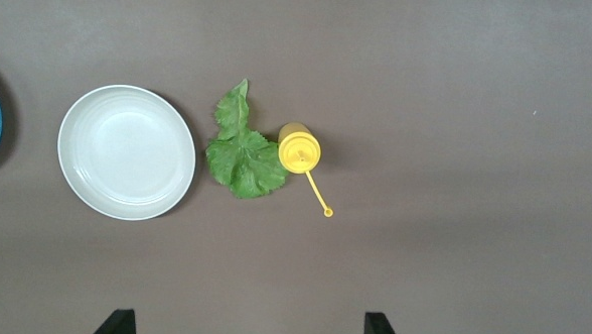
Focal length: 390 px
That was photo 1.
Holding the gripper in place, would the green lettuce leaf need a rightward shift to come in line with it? Yes
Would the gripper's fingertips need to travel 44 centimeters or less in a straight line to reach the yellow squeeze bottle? Yes
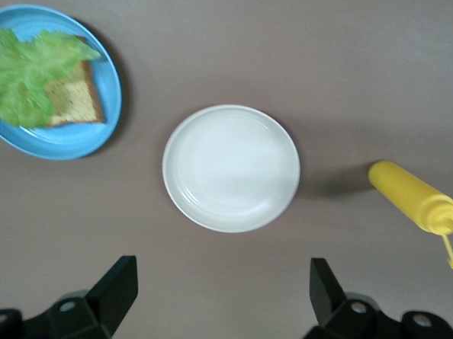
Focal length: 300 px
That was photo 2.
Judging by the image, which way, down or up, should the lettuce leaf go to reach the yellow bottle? Down
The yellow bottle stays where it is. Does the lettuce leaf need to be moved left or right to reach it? Right
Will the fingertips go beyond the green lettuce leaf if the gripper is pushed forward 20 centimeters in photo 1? No
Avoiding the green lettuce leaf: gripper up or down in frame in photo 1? Down
